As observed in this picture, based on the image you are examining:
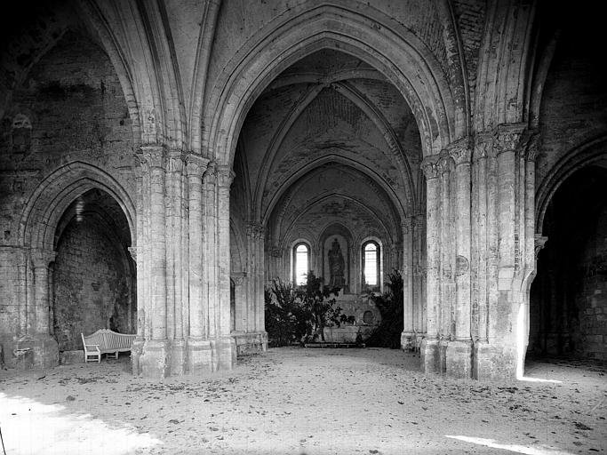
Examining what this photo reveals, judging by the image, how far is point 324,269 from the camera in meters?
27.3

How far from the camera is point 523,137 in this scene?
939cm

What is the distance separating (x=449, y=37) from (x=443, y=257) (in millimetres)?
4504

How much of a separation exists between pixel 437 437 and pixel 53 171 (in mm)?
10740

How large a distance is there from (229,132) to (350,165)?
27.2 feet

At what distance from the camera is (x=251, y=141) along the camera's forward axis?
17158 mm

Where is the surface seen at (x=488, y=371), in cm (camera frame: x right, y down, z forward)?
(348, 270, 927)

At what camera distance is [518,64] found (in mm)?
9403

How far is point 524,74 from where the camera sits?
9.45m

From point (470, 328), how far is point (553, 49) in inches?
223

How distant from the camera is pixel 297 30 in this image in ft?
37.6

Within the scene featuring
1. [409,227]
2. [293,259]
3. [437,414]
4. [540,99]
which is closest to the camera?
[437,414]

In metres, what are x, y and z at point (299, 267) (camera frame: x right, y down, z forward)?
(-0.25, 2.25, 27.44)

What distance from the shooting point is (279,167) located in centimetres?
1852

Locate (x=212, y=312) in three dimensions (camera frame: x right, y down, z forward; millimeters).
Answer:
(-2023, 1894, 10994)

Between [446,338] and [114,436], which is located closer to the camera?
[114,436]

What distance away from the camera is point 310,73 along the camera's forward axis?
15.0 m

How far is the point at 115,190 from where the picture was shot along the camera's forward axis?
12.1m

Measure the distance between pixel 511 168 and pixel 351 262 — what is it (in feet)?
58.7

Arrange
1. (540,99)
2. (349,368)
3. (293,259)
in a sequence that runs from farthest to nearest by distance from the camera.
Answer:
(293,259), (349,368), (540,99)

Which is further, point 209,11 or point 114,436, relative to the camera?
point 209,11

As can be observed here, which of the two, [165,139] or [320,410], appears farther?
[165,139]

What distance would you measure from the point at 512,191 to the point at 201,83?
690 cm
